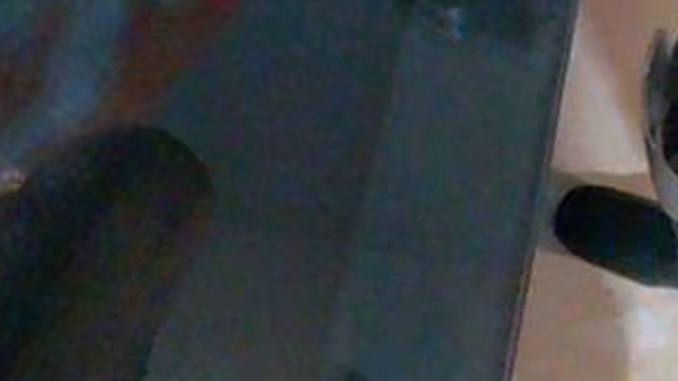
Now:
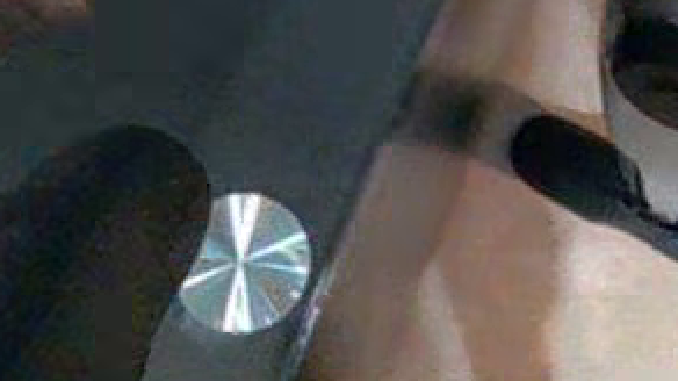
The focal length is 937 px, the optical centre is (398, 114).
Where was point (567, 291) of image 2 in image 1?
[636, 359]
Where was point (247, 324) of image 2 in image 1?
out of view
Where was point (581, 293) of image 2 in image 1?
[651, 359]
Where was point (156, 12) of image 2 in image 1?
[248, 234]
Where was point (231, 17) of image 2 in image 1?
[325, 227]
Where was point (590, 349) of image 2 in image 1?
out of view
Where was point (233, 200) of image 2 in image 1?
out of view
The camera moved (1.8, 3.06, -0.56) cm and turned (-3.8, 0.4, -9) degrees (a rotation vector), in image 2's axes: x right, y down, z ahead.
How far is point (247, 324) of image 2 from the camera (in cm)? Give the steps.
In image 1: out of view, so can't triangulate
Estimated depth ≈ 18.9 cm
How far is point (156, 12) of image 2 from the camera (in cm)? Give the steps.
In image 1: (248, 234)
Lens distortion: small
Without the rotation = (248, 234) rotated by (3.8, -0.4, 9) degrees = (230, 146)
Parallax in y = 146 - 12 = 134 px
Pixels from centre = 146 - 114 = 32 px
Depth = (focal length · move down - pixels from centre · move ahead) / parallax = (937 · 3.06 - 32 · (-0.56)) / 134 = (2867.22 - (-17.92)) / 134 = 2885.14 / 134 = 21.5 cm
